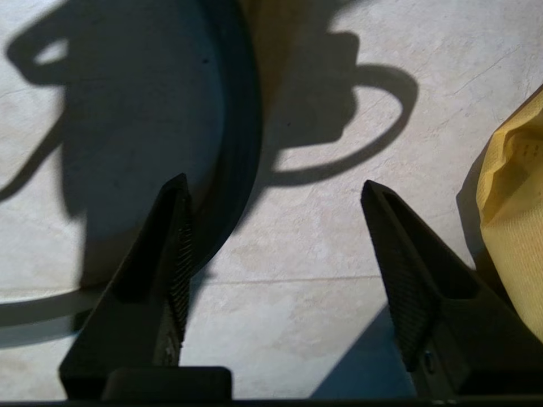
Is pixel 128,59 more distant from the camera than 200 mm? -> Nope
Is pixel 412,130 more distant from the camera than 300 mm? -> Nope
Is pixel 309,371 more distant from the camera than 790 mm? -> Nope
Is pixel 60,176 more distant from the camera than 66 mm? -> Yep
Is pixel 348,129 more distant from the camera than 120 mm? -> Yep
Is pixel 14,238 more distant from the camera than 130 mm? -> Yep
